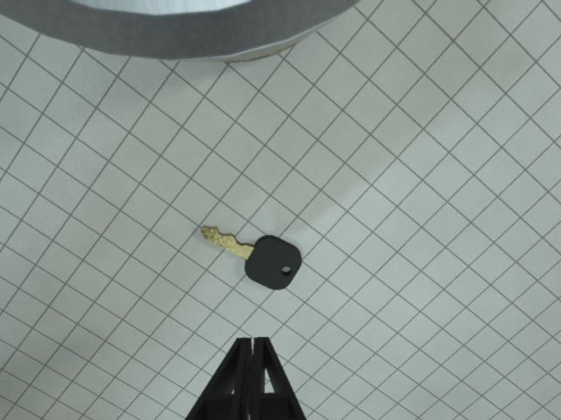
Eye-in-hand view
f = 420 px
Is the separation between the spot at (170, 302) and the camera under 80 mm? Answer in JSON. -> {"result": false}
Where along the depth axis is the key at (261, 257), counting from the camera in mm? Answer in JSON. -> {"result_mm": 165}
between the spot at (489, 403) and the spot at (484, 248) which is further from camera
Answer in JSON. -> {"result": "spot at (489, 403)"}
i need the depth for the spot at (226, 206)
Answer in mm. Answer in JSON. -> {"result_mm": 162}
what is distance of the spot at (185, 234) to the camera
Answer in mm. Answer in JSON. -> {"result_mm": 165}
